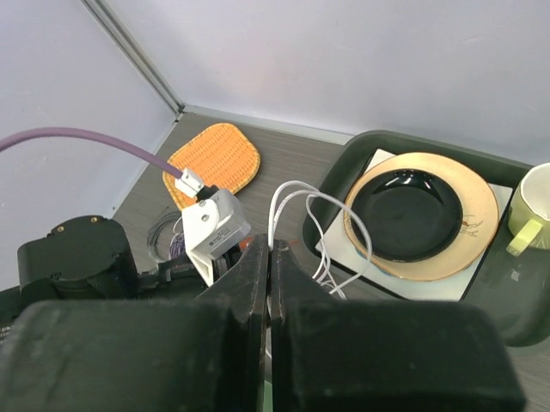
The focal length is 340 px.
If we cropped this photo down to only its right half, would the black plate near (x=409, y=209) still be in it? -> Yes.
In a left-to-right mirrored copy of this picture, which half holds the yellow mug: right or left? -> Left.
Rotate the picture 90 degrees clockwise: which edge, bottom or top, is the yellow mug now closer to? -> Bottom.
